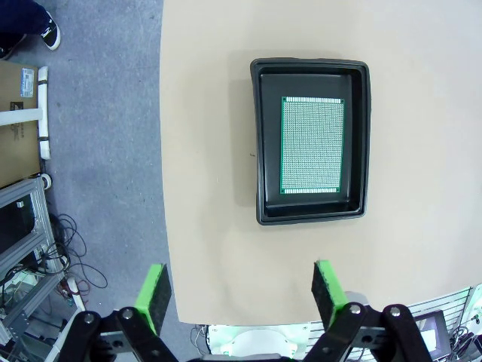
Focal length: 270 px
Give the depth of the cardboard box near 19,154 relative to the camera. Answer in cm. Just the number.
101.8
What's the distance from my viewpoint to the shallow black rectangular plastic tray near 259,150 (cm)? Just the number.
29.2
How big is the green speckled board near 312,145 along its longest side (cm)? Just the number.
11.9
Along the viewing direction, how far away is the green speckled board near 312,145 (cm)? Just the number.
32.4
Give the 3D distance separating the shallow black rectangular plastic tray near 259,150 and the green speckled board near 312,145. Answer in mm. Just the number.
77
